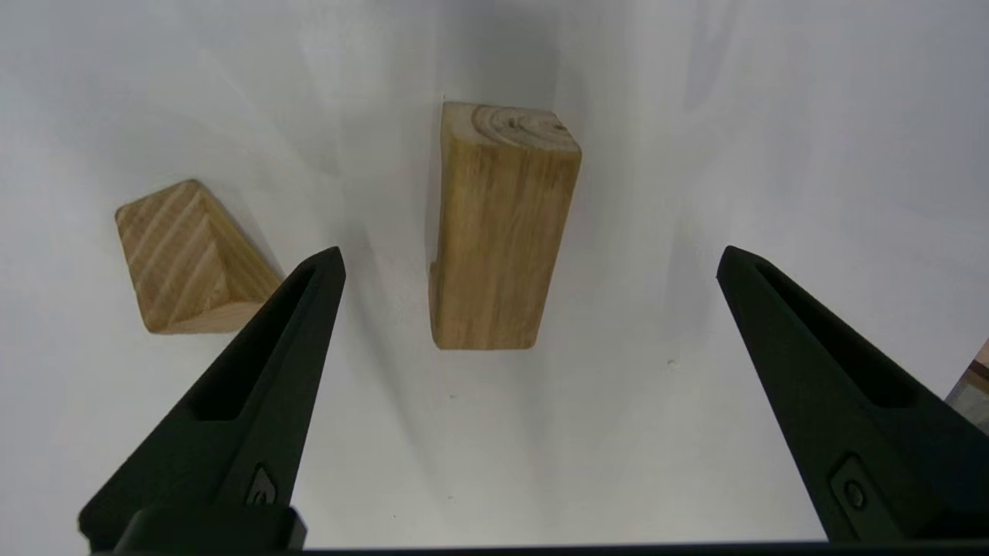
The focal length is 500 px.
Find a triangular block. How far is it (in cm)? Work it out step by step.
Pixel: (189, 259)
Edge pixels: (167, 186), (225, 332)
Size in the image = sqrt((225 - 167)**2 + (332 - 186)**2) = 157 px
Actual size ~ 4.4 cm
Depth = focal length * actual size / size in the image = 500 * 4.4 / 157 = 14.0 cm
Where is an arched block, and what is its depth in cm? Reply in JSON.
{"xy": [502, 232], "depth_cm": 11.9}
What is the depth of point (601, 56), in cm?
12.8
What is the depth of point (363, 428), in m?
0.20
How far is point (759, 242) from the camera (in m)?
0.18
